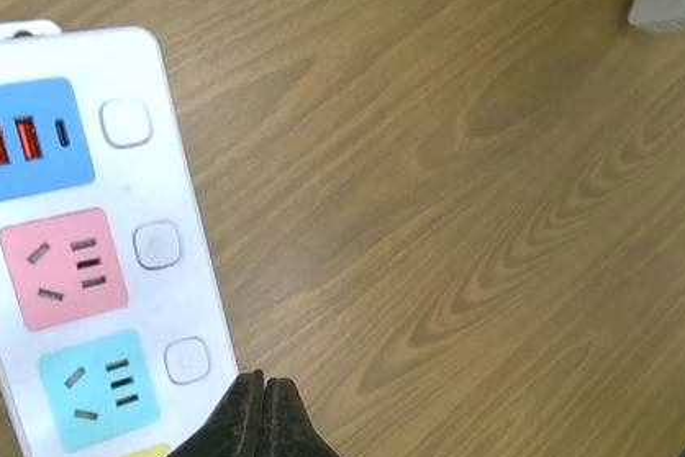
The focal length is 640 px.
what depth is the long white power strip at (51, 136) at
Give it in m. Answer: 0.201 meters.
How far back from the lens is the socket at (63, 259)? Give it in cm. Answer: 20.5 centimeters.
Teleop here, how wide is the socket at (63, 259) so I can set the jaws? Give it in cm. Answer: 3.3 centimeters.
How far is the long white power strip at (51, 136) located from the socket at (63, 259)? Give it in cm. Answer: 3.9 centimeters.
